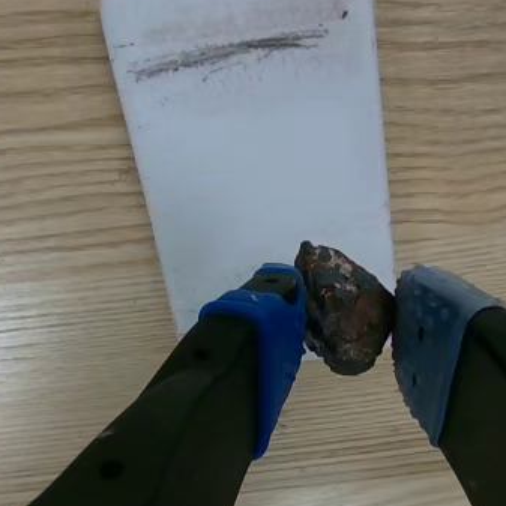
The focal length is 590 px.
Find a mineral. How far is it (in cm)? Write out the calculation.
Pixel: (341, 304)
Endpoints: (339, 251), (357, 374)
Size in the image = √((357 − 339)² + (374 − 251)²) = 124 px
Physical size ≈ 2.9 cm
Depth = focal length × physical size ÷ size in the image = 590 × 2.9 ÷ 124 = 13.8 cm
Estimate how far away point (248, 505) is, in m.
0.20
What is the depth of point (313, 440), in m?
0.19
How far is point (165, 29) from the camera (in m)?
0.13
